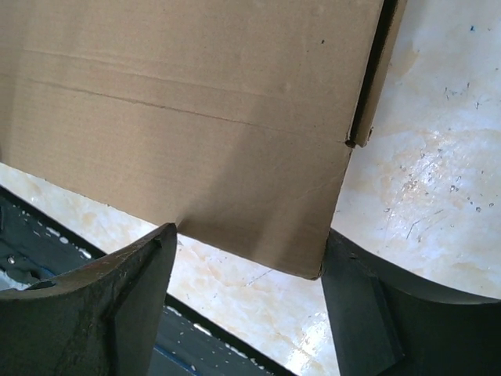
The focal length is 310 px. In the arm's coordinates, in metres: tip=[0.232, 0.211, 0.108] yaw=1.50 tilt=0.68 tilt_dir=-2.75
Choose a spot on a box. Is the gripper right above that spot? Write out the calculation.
Box: pixel (196, 102)
Going straight down, the gripper lands at: (242, 232)
Offset right in the image: about -0.021 m
Offset up in the image: about 0.061 m
Image right, in the arm's axes = (cos(yaw), sin(yaw)) = (cos(1.50), sin(1.50)) = (0.071, 0.997)
Image up, in the arm's axes = (-sin(yaw), cos(yaw)) = (-0.997, 0.071)
Move = offset right * image right + offset up * image up = -0.021 * (0.071, 0.997) + 0.061 * (-0.997, 0.071) = (-0.062, -0.017) m
Target = tip + move = (0.232, 0.211) + (-0.062, -0.017) = (0.170, 0.194) m
Length of the move = sqrt((-0.062)^2 + (-0.017)^2) = 0.064 m
Lined up (within 0.02 m)? 0.064 >= 0.02, so no
